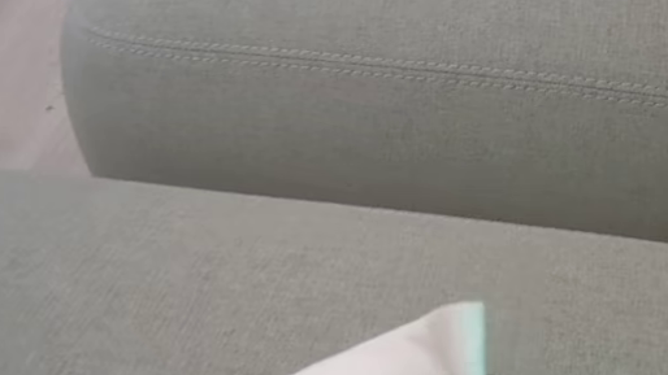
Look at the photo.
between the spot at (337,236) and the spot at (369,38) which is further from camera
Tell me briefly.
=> My answer is the spot at (369,38).
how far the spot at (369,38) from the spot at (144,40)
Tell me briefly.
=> roughly 15.3 cm
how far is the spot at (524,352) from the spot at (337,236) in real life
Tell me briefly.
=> About 9.9 cm apart.
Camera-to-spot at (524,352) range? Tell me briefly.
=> Somewhere near 22.3 cm.
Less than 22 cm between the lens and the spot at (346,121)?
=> no
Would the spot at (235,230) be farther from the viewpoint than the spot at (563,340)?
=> yes
